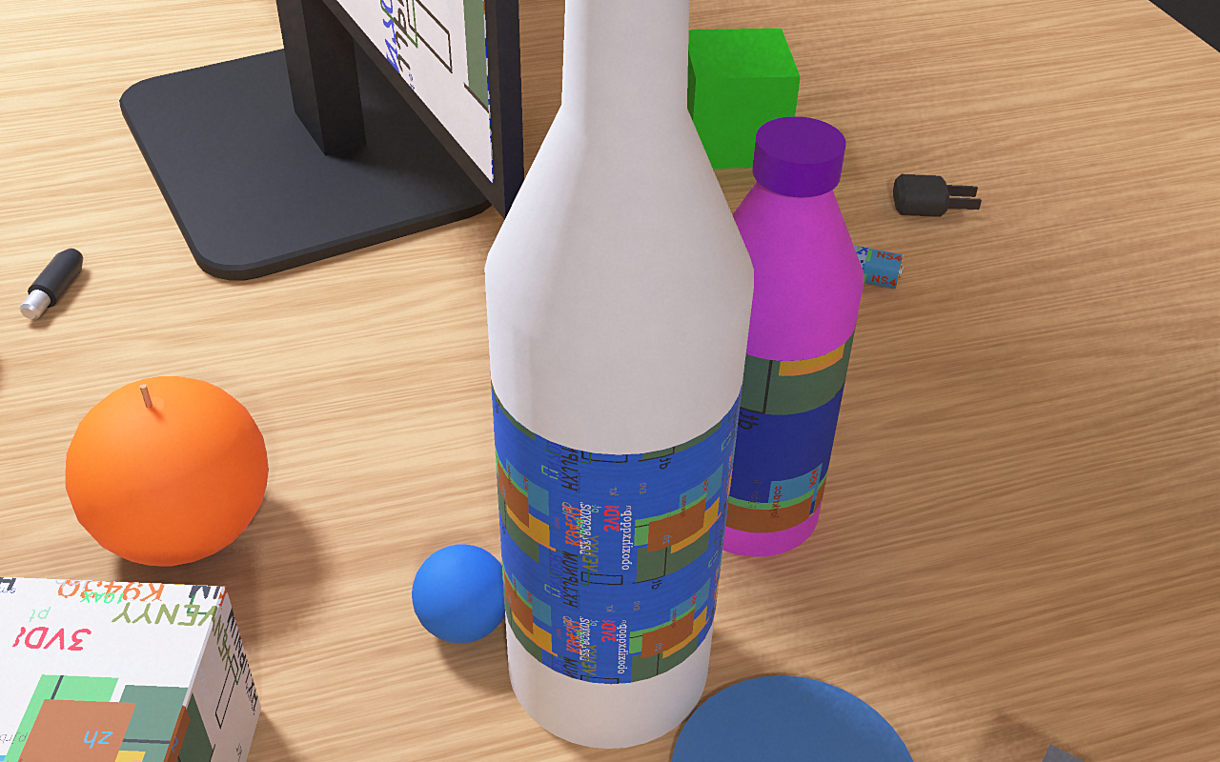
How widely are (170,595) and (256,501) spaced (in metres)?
0.092

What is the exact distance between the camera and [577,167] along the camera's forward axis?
1.035 feet

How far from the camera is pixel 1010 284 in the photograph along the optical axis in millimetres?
660

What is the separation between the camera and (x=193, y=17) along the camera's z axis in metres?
0.868

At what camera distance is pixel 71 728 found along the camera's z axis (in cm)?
37.3

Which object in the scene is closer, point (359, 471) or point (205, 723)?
point (205, 723)

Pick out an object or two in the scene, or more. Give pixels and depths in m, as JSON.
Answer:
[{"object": "plug", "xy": [931, 195], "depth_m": 0.694}]

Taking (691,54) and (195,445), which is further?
(691,54)

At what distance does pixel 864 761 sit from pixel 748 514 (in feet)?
0.345

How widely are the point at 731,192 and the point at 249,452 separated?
0.339m

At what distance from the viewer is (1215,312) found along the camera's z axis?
646 mm

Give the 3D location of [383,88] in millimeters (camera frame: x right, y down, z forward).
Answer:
(-140, -181, 781)

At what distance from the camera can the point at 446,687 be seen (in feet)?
1.544

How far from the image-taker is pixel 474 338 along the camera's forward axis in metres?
0.620

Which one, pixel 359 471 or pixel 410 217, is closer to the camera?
pixel 359 471

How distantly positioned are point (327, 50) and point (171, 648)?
1.280 feet

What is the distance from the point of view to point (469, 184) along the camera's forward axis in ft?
2.307

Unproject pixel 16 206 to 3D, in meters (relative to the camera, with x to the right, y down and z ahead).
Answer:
(-0.328, -0.097, 0.697)
